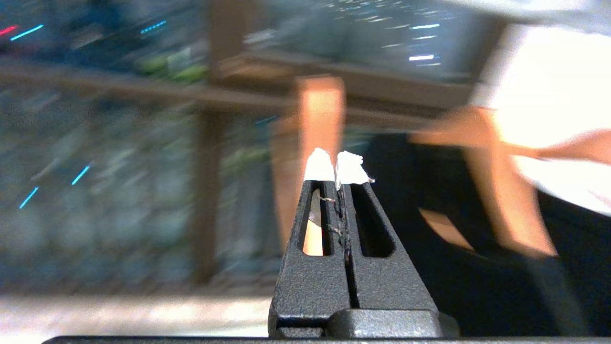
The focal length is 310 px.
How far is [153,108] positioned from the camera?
29.63 inches

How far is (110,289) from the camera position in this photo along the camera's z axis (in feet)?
3.349

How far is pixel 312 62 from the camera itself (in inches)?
30.73

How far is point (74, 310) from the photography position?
0.991 m

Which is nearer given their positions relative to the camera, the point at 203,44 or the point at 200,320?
the point at 203,44

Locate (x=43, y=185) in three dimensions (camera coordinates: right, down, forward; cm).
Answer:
(-70.5, 3.3, 81.1)

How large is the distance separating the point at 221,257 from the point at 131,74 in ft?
2.125

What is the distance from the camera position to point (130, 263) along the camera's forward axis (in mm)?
1027

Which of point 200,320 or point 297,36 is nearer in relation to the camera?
point 297,36

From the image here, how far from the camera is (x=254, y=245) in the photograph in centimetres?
108.1

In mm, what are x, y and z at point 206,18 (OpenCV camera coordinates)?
(-223, -338, 673)

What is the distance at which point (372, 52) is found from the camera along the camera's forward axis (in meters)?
0.797

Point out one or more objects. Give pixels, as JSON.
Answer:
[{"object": "brown wooden hanger", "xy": [320, 115]}, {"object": "black cloth", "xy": [429, 200]}]

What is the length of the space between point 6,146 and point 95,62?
1.035 feet

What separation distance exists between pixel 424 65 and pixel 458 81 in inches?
5.17

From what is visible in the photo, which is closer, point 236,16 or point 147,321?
point 236,16

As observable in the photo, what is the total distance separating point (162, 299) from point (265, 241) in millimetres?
402

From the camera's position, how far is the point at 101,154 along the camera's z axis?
31.26 inches
